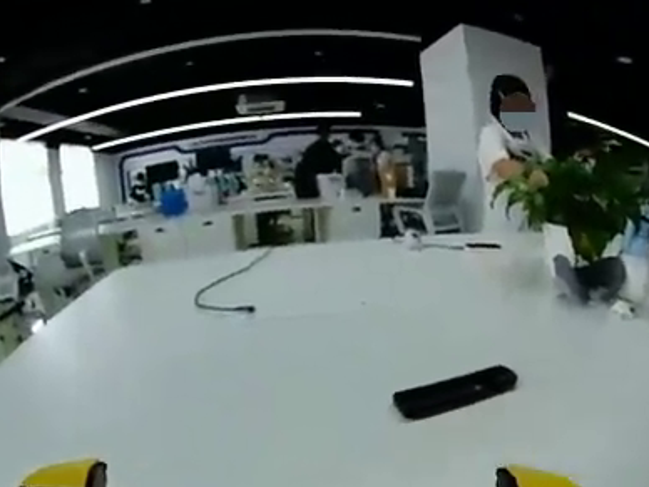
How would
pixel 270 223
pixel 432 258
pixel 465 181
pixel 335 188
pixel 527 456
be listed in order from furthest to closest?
pixel 270 223
pixel 335 188
pixel 465 181
pixel 432 258
pixel 527 456

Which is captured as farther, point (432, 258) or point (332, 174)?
point (332, 174)

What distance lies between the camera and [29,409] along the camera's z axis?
0.304 metres

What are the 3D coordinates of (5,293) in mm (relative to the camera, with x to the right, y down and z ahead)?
(-2822, 320, 2163)

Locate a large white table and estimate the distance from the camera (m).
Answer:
(255,414), 0.332 m

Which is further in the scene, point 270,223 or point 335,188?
point 270,223

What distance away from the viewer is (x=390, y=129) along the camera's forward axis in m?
5.564

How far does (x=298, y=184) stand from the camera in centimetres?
370.0

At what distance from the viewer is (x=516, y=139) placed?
4.390 ft

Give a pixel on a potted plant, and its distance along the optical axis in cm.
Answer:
(584, 205), 58.2 cm

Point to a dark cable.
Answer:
(221, 308)

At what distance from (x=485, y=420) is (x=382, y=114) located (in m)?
5.783

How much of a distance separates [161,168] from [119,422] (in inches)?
211.13

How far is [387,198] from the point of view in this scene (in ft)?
10.300

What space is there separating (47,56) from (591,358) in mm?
4357

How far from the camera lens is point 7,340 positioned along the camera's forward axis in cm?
191.0

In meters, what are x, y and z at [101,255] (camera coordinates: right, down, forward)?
(-1.755, 0.039, 2.392)

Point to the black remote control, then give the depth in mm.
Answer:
[455,392], 329 mm

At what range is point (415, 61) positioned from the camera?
4536 millimetres

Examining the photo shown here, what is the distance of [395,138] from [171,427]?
5724mm

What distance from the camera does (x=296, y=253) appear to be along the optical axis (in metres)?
1.084
